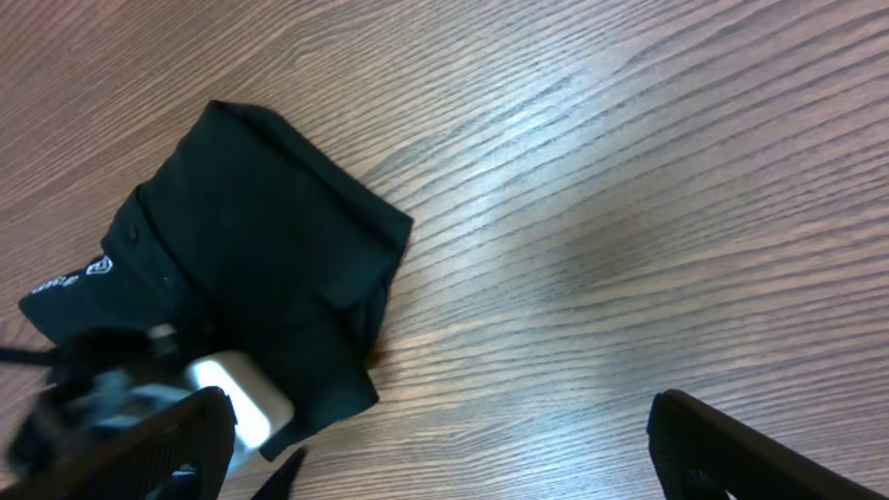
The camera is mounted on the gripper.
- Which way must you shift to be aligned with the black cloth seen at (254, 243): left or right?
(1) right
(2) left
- (2)
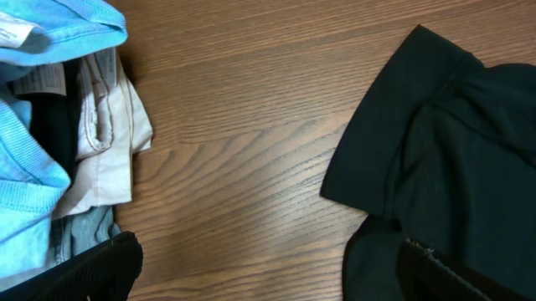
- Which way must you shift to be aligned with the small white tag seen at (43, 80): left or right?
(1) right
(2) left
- (2)
